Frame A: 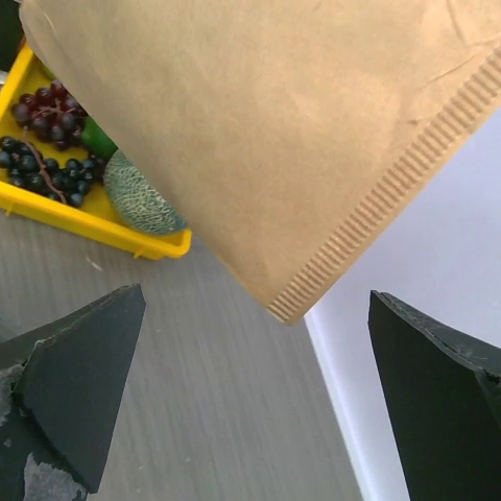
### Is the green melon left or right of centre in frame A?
left

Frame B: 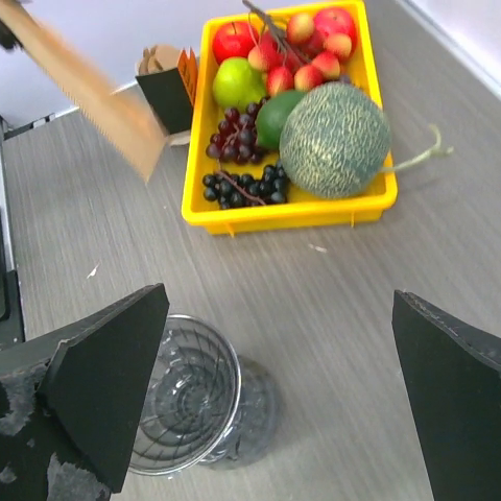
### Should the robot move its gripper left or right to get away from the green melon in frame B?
left

